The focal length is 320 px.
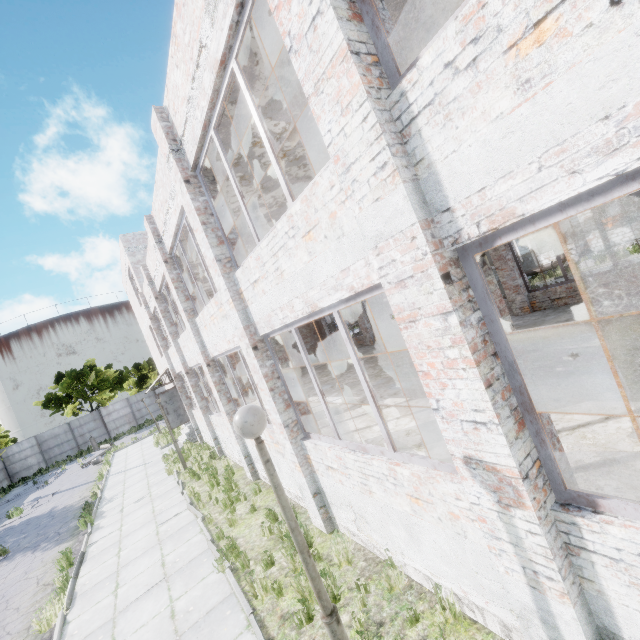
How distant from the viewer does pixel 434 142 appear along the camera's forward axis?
2.33 metres

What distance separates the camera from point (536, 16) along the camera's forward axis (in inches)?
66.5

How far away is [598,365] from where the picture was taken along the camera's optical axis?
5996 mm

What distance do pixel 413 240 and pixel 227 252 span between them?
4.69 m

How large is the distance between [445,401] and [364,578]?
13.0ft

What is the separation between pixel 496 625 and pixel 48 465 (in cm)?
4425

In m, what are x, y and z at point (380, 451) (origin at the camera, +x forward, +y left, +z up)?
(4.42, -0.84, -1.82)

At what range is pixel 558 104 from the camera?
173 cm

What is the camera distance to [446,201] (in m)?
2.40

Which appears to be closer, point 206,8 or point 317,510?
point 206,8

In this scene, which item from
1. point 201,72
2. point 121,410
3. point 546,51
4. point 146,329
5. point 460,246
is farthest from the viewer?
point 121,410

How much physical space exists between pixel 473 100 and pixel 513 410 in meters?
2.26

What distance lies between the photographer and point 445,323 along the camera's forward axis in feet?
8.27

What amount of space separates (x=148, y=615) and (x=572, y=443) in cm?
789

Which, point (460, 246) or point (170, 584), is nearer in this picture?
point (460, 246)

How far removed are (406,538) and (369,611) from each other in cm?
112

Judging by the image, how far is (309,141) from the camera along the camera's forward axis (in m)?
7.50

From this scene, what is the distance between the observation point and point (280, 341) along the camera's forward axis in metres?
6.56

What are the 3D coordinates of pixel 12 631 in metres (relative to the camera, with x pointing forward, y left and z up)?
(7.30, 7.02, -7.11)

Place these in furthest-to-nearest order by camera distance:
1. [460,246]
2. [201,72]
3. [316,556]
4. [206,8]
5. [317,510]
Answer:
[317,510] > [316,556] > [201,72] > [206,8] > [460,246]

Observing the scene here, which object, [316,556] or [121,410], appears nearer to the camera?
[316,556]

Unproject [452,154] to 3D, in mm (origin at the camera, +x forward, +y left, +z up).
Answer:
(2256, -934, 1167)

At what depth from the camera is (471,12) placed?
6.25 feet
